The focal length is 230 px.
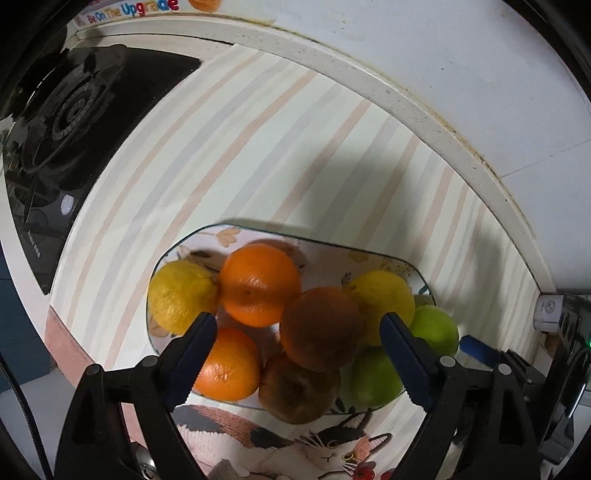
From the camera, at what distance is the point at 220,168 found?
21.0 cm

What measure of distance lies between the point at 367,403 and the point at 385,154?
0.853ft

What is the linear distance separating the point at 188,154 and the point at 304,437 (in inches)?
13.40

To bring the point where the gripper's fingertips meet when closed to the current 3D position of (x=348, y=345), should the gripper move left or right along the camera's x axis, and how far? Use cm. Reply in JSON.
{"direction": "right", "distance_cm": 3.0}

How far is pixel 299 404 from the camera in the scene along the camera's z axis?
13.3 centimetres

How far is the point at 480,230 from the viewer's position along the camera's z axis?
24.5cm

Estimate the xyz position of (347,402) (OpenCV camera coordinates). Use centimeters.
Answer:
(5.0, 14.8, 18.2)

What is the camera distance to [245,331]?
19.2 cm

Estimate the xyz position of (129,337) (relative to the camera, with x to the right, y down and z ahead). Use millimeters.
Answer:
(-182, 94, 183)

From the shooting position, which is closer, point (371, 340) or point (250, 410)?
point (371, 340)

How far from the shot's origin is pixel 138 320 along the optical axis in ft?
0.61

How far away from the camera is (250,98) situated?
0.22 metres

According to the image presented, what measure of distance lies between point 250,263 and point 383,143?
21.0cm

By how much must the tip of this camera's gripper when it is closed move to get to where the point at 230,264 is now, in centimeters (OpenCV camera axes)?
(-4.7, -2.5, 2.4)

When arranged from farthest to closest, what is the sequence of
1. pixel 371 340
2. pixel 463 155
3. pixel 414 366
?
pixel 463 155
pixel 371 340
pixel 414 366

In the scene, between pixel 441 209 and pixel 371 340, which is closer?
pixel 371 340

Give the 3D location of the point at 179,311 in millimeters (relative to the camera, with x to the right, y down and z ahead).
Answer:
(-79, 40, 133)

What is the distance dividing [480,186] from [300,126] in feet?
0.86

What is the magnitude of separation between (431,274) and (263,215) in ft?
0.65

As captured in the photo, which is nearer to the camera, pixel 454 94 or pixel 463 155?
pixel 454 94

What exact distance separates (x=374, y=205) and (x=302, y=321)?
155 millimetres

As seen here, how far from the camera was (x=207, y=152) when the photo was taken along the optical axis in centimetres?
20.9

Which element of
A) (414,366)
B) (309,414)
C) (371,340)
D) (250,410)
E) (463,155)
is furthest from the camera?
(463,155)

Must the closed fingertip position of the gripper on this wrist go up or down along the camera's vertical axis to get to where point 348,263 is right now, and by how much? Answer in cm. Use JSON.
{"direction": "up", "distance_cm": 2.4}

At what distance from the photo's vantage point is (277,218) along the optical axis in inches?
8.36

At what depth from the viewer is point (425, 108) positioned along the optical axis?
0.659 ft

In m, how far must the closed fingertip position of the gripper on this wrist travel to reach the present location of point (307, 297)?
0.01
